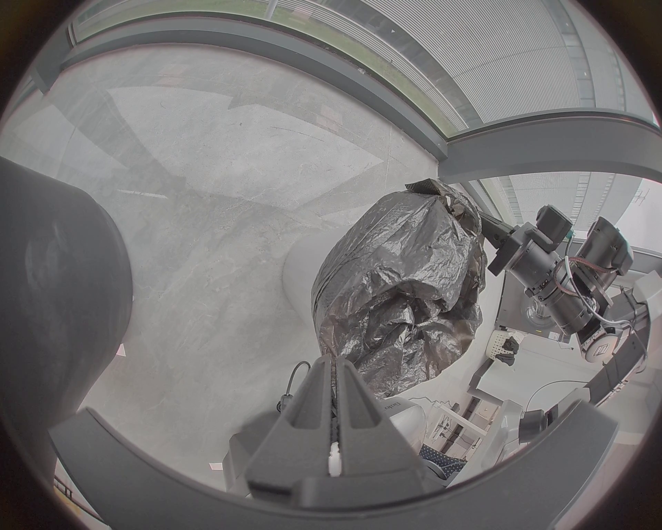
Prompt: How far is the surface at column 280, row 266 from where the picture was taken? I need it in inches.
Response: 13.4

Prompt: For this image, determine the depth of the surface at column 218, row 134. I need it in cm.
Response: 24.8

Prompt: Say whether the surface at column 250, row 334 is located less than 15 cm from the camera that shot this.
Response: nope

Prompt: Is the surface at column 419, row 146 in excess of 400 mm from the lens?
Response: yep

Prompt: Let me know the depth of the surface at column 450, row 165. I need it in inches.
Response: 20.0

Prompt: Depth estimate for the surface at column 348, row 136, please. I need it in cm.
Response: 36.4

